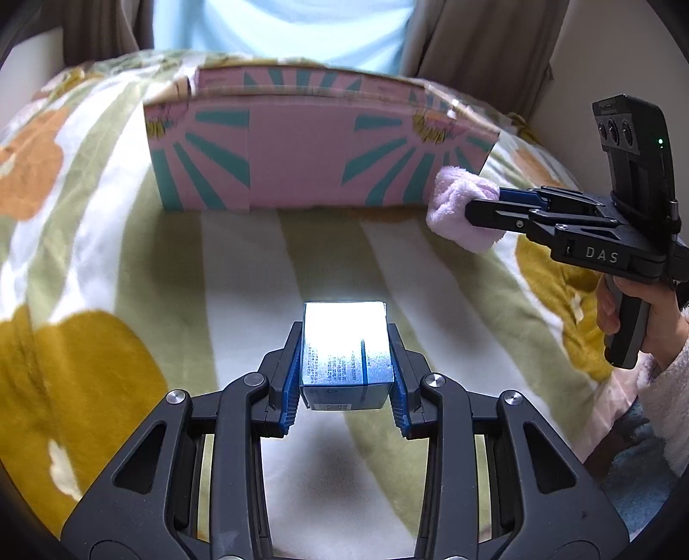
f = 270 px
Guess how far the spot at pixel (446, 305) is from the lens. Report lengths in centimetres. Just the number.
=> 21.0
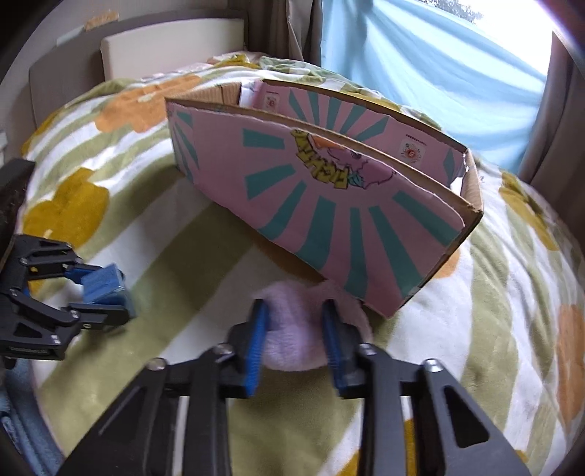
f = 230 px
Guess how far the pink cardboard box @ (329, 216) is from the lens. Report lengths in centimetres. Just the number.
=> 13.5
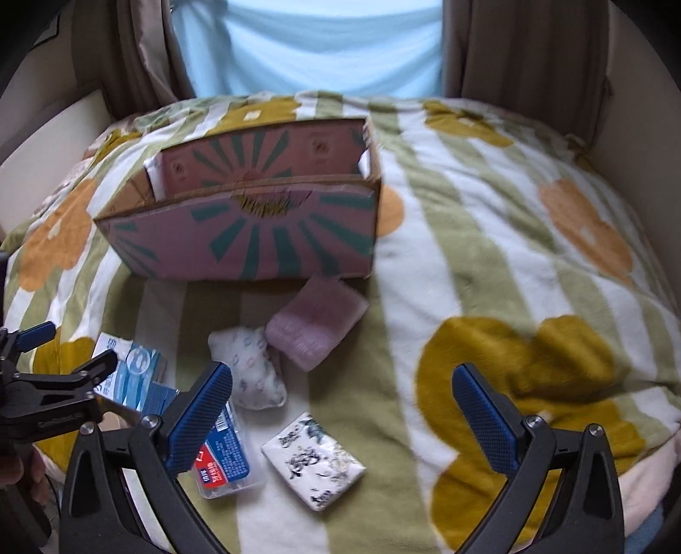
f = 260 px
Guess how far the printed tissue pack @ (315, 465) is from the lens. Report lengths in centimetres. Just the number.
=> 14.5
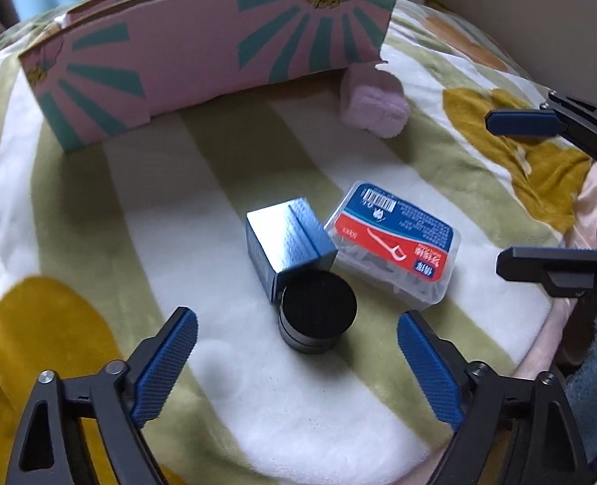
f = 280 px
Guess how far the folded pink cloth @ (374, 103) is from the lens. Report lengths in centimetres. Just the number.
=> 18.2
